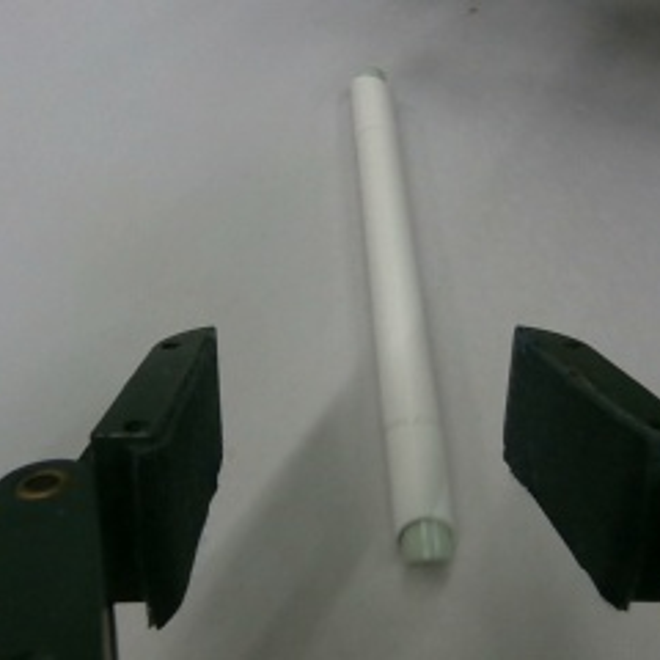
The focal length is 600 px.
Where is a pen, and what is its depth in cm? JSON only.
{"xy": [397, 317], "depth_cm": 15.2}
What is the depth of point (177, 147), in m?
0.187
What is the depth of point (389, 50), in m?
0.209
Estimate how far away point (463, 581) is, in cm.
12.6
